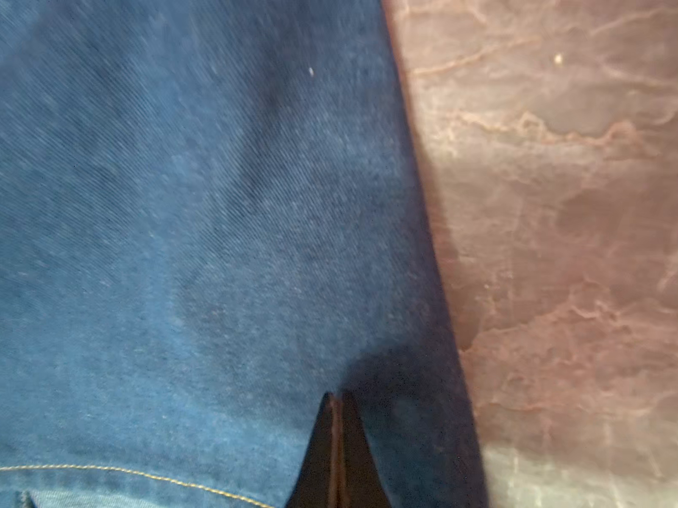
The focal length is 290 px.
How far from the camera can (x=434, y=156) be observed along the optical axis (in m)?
0.090

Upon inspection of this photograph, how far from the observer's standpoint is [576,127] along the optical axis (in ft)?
0.268

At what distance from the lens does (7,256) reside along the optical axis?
0.325 feet

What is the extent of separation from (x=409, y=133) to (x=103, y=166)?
0.322 ft

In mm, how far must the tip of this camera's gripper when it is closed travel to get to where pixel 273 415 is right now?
25

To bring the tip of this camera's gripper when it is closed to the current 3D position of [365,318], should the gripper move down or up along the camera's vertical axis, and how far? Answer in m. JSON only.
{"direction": "up", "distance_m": 0.028}

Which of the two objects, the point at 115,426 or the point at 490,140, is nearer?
the point at 490,140

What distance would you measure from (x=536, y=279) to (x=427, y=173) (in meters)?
0.045

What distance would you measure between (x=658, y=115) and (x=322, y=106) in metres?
0.091

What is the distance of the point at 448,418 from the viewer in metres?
0.097

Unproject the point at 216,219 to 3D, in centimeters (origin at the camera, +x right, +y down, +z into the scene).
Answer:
(-3.9, -1.0, 8.9)

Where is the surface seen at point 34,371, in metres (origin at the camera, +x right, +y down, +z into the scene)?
(-0.120, 0.043, 0.110)

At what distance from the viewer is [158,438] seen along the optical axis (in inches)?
4.41

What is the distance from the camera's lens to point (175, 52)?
0.080 m

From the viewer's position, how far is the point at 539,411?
94 millimetres

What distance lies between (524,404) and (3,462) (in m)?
0.209

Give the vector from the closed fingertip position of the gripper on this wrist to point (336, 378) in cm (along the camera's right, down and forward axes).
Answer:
(0.2, -0.7, 0.6)

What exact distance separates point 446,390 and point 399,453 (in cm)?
2.7

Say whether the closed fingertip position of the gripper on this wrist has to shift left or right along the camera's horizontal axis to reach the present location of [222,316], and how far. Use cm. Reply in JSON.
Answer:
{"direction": "left", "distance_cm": 3.7}

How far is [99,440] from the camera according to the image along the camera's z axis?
4.50 inches

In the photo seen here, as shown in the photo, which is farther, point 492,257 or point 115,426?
point 115,426

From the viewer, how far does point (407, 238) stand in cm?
9.0

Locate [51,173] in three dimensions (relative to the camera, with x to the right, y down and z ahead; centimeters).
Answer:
(-9.5, -2.5, 9.1)
